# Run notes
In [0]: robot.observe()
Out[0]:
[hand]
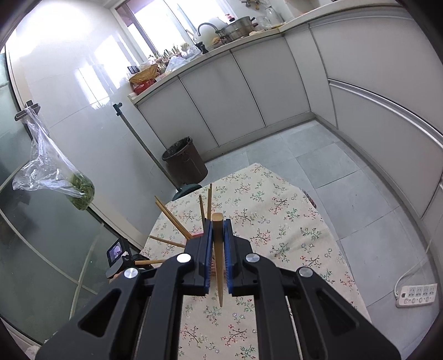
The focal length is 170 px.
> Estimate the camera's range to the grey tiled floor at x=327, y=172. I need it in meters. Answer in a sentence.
The camera is 0.771 m from the grey tiled floor at x=327, y=172.
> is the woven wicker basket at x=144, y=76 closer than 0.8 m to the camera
no
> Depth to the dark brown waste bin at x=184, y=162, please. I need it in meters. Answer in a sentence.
The depth is 1.152 m.
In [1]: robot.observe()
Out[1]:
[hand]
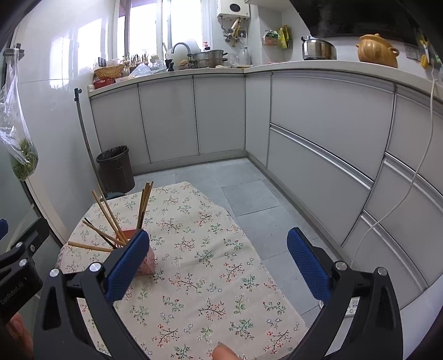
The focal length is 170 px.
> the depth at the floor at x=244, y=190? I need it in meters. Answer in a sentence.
The depth is 1.105 m.
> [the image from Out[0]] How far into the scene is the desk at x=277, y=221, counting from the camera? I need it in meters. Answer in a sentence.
The camera is 0.427 m from the desk at x=277, y=221.
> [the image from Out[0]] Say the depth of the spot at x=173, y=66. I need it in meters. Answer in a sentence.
It's roughly 0.979 m from the lens.
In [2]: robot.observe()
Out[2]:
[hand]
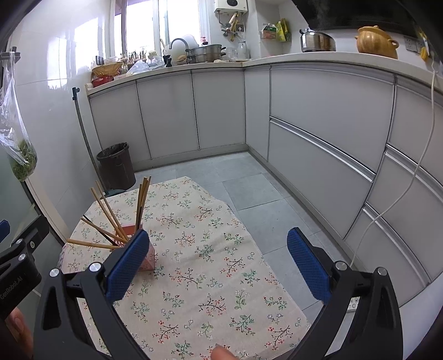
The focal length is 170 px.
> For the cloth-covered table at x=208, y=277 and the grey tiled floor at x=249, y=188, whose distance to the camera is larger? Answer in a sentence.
The grey tiled floor is the farther one.
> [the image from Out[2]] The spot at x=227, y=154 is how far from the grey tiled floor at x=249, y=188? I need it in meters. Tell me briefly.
approx 0.526 m
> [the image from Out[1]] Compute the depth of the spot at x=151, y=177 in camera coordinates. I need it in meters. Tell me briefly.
Roughly 1.303 m from the viewpoint.
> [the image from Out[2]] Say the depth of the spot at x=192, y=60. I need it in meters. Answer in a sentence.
The depth is 1.201 m.
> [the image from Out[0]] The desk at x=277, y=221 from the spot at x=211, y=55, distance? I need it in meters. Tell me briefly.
Close to 1.083 m.
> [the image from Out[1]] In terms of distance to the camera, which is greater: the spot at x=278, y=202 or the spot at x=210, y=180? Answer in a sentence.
The spot at x=210, y=180 is the farther one.
